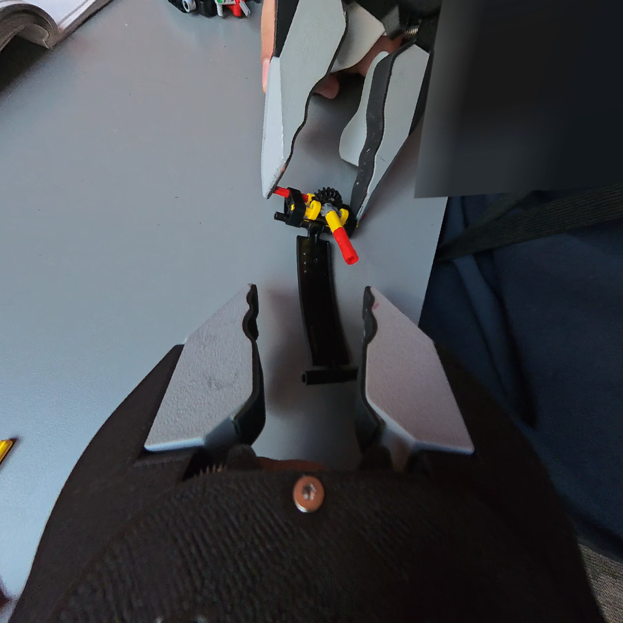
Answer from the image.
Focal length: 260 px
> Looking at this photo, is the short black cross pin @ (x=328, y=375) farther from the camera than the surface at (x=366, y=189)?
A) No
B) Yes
A
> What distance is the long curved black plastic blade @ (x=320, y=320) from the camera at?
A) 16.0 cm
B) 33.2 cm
A
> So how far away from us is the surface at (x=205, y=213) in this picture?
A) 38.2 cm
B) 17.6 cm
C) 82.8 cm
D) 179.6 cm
B
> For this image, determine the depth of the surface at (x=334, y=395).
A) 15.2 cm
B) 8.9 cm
A
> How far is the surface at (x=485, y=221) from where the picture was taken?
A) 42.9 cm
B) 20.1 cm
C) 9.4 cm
B
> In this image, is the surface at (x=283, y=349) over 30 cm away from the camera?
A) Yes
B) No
B
